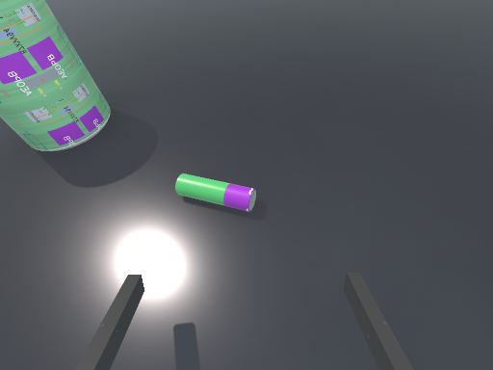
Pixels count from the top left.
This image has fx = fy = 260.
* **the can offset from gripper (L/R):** 0.138 m left
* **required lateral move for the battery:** left
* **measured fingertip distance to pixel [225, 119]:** 0.146 m
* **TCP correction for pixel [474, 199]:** 0.132 m right, then 0.015 m up
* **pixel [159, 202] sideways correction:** 0.056 m left
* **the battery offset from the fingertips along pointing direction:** 0.055 m
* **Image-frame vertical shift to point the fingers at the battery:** up
